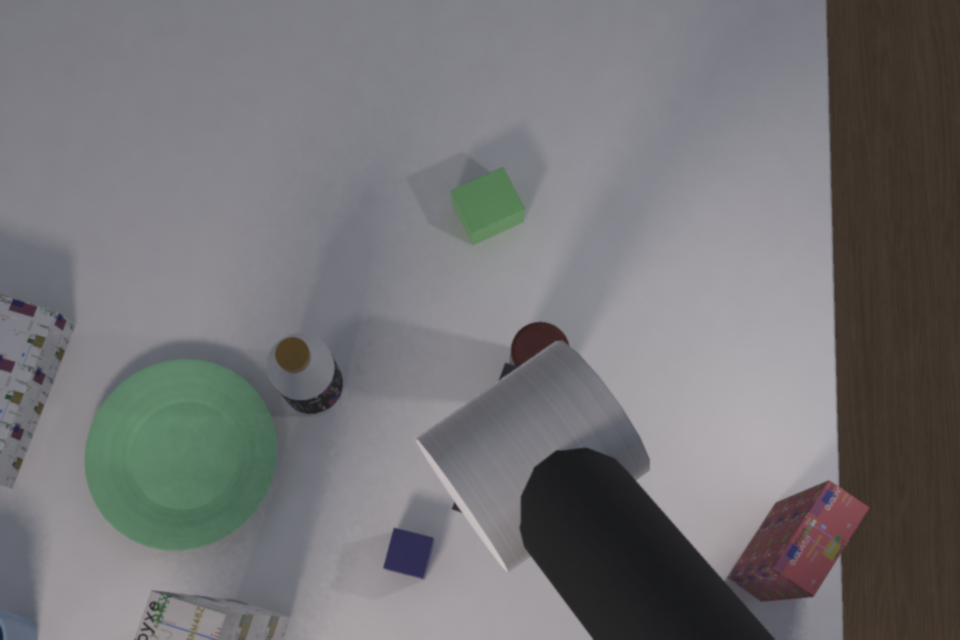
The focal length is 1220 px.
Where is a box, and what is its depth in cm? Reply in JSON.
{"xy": [798, 543], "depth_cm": 99.6}
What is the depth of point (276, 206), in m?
1.264
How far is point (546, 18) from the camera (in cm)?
131.7
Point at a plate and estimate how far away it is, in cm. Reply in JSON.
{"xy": [180, 454], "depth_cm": 119.7}
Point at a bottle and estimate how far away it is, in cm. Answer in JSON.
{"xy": [305, 374], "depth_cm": 108.9}
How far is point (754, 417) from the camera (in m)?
1.211
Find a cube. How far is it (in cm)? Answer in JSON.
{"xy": [409, 553], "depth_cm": 114.0}
